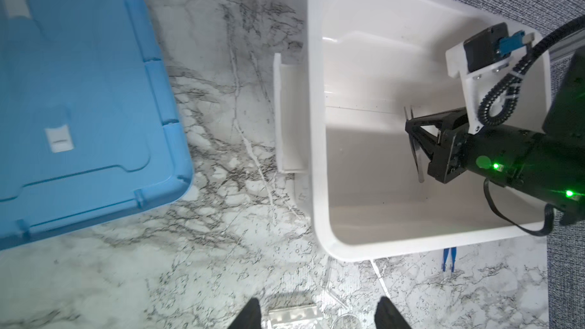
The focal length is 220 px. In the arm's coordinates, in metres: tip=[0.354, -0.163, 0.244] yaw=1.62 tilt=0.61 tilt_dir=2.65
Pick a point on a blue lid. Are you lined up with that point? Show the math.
Blue lid: pixel (94, 160)
Where the gripper would land, going straight down: (259, 232)
Offset right in the image ≈ -0.189 m
Offset up in the image ≈ 0.089 m
Image right, in the arm's axes = (cos(yaw), sin(yaw)) = (cos(1.62), sin(1.62)) = (-0.049, 0.999)
Image up, in the arm's axes = (-sin(yaw), cos(yaw)) = (-0.999, -0.049)
Move = offset right · image right + offset up · image up = -0.189 · (-0.049, 0.999) + 0.089 · (-0.999, -0.049) = (-0.080, -0.193) m
Goal = tip + move = (0.354, -0.163) + (-0.080, -0.193) = (0.274, -0.356) m
Distance to move = √((-0.080)² + (-0.193)²) = 0.209 m
Lined up (within 0.02 m)? 0.209 ≥ 0.02, so no
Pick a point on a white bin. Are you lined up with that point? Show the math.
White bin: pixel (382, 35)
Where the gripper would land, going straight down: (259, 232)
Offset right in the image ≈ 0.120 m
Offset up in the image ≈ 0.219 m
Image right, in the arm's axes = (cos(yaw), sin(yaw)) = (cos(1.62), sin(1.62)) = (-0.049, 0.999)
Image up, in the arm's axes = (-sin(yaw), cos(yaw)) = (-0.999, -0.049)
Move = offset right · image right + offset up · image up = 0.120 · (-0.049, 0.999) + 0.219 · (-0.999, -0.049) = (-0.225, 0.109) m
Goal = tip + move = (0.354, -0.163) + (-0.225, 0.109) = (0.129, -0.054) m
Distance to move = √((-0.225)² + 0.109²) = 0.250 m
Lined up (within 0.02 m)? 0.250 ≥ 0.02, so no
